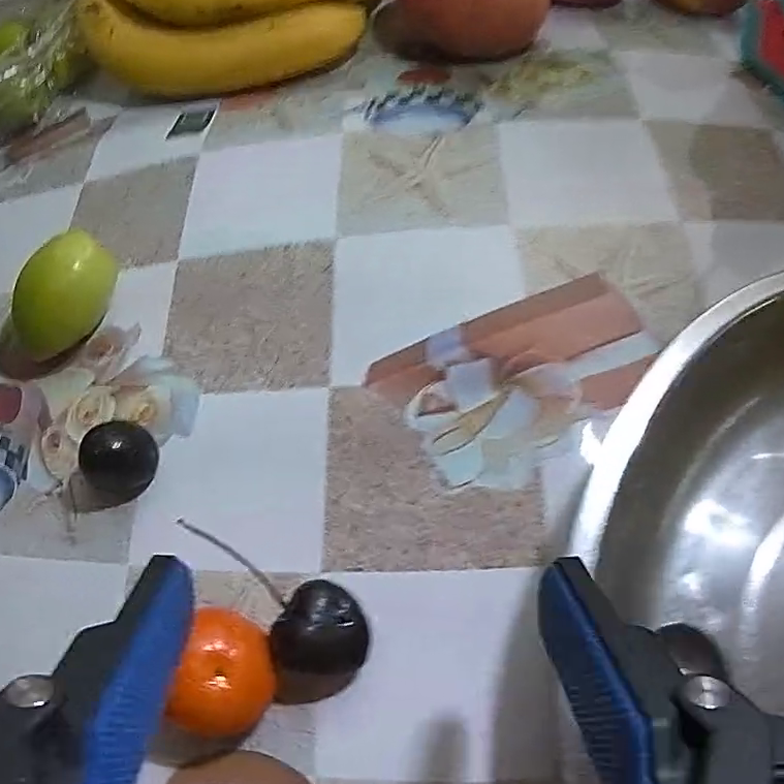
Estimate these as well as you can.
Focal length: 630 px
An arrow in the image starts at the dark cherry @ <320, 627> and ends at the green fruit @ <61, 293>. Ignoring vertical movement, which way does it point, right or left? left
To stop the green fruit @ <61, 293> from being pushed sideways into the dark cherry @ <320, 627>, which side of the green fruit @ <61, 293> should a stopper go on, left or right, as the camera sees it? right
